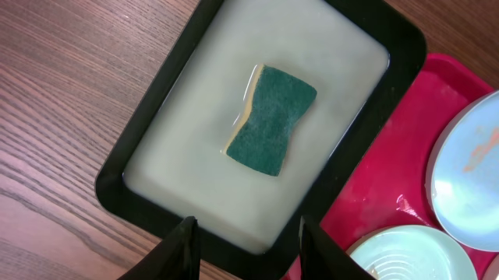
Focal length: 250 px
Question: How far forward is the red tray @ (x=382, y=201), measured from the fingertips along where the gripper points (inches)?
Answer: 5.8 inches.

Question: Am I, at my fingertips, closer than 10 inches to the green sponge @ (x=281, y=96)?
Answer: Yes.

Question: Is the red tray @ (x=382, y=201) left or right of the gripper, and by how much (inches)?
Answer: 5.7 inches right.

